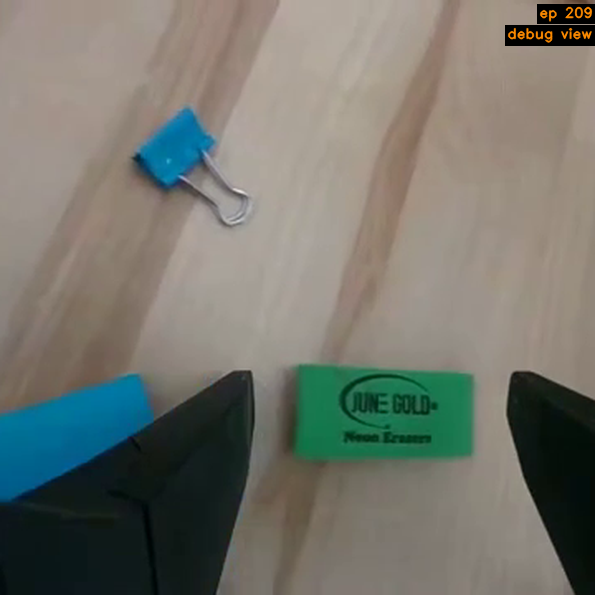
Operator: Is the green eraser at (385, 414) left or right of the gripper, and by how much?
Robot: Right 0.2 cm.
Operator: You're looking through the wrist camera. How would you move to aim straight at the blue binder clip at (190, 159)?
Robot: Left 3.9 cm and up 4.4 cm.
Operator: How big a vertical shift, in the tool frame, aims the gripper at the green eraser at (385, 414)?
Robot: Down 0.8 cm.
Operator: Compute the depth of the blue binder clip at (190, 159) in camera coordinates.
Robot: 11.3 cm.
